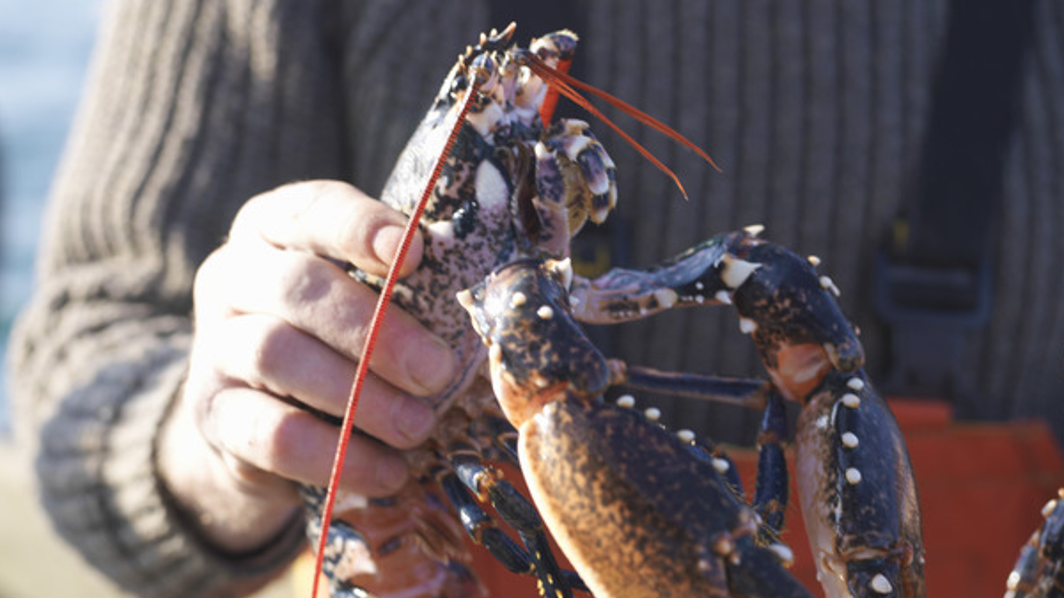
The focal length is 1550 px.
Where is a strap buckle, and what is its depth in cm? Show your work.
Location: (930, 323)
Endpoints: (930, 396), (931, 265)
Size in pixels = √((931 − 930)² + (396 − 265)²) = 131 px
Actual size ≈ 5.0 cm
Depth = focal length × actual size / size in pixels = 1550 × 5.0 / 131 = 59.2 cm
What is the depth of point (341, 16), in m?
0.617
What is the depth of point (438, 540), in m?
0.445
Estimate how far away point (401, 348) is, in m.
0.404
